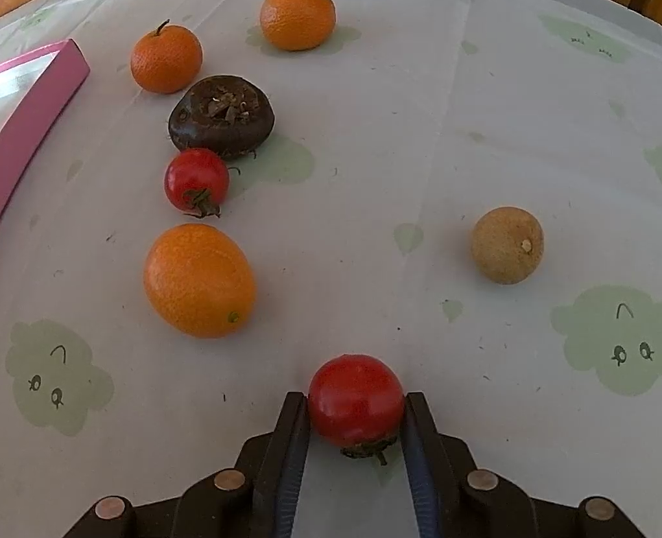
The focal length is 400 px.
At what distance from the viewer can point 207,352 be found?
13.2 cm

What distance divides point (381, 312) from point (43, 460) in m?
0.15

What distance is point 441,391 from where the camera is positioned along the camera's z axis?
12.1 centimetres

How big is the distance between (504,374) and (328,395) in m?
0.06

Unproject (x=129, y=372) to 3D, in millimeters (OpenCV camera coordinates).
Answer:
(-75, 37, 131)

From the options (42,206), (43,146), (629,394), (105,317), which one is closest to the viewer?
(629,394)

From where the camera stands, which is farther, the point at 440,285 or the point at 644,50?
the point at 644,50

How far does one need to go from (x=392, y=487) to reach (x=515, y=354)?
0.06m

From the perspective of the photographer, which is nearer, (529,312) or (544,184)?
(529,312)

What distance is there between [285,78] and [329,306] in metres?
0.12

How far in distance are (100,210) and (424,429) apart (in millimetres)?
164

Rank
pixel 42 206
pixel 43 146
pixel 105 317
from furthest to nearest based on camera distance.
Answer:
pixel 43 146, pixel 42 206, pixel 105 317

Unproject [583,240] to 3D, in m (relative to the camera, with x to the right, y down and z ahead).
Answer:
(0.102, -0.014, 0.140)

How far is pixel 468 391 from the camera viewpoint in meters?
0.12

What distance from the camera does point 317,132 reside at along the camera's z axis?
170 millimetres

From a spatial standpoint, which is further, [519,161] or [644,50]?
[644,50]

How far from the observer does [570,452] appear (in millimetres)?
107

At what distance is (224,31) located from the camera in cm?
21.5

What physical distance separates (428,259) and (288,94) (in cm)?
10.8

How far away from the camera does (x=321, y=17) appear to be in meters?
0.18

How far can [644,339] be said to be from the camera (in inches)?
4.73

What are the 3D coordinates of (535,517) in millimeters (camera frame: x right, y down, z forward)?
(39, 47, 57)

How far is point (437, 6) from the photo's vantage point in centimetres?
21.2
